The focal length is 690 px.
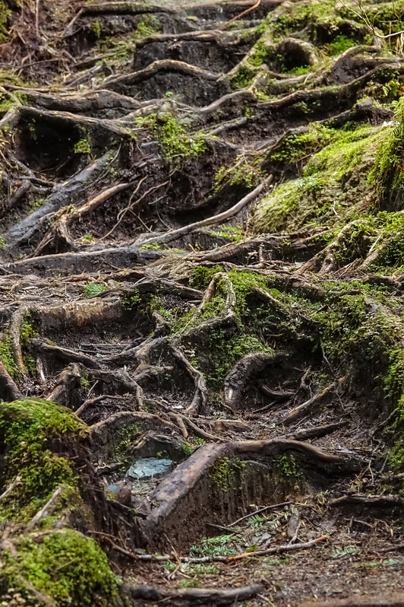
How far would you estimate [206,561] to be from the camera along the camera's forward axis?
389 centimetres

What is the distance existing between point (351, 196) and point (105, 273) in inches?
107

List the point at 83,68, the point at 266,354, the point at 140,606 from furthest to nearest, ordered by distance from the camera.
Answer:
1. the point at 83,68
2. the point at 266,354
3. the point at 140,606

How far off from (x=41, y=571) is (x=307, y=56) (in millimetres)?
9620

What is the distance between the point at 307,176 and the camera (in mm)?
8299

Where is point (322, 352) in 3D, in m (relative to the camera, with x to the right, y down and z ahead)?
(0.95, 0.39, 5.45)

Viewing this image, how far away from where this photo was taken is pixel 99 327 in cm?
633

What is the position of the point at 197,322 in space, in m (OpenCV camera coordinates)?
(-0.04, 0.16, 5.82)

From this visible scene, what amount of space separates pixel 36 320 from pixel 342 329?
102 inches

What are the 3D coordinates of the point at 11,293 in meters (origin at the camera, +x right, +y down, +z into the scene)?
(-1.83, -0.09, 6.65)

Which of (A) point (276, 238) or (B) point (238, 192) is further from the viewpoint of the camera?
(B) point (238, 192)

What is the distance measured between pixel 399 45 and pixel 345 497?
6.14 meters

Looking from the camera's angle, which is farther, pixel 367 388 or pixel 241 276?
pixel 241 276

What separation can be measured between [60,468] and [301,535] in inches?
61.1

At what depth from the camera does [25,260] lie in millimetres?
7594

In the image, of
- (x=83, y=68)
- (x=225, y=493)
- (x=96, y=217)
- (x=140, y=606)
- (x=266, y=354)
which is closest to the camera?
(x=140, y=606)

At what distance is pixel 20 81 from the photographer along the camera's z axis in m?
10.6

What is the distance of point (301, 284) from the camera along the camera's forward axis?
598 centimetres

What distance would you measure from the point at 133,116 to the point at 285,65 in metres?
2.97

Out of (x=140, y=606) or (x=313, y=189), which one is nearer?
(x=140, y=606)

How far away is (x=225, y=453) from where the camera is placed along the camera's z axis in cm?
446

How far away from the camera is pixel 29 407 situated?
3860mm

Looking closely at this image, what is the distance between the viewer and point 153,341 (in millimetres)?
5788
